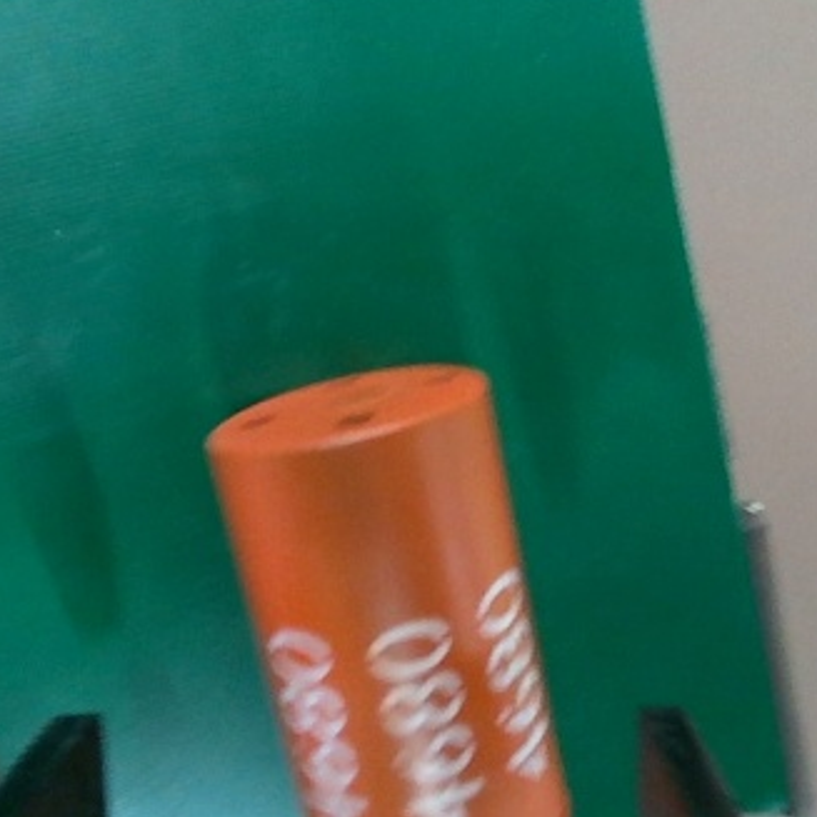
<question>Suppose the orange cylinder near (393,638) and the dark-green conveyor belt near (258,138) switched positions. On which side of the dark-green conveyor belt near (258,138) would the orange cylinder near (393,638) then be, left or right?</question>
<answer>left</answer>
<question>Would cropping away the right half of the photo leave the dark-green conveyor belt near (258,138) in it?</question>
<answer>yes</answer>
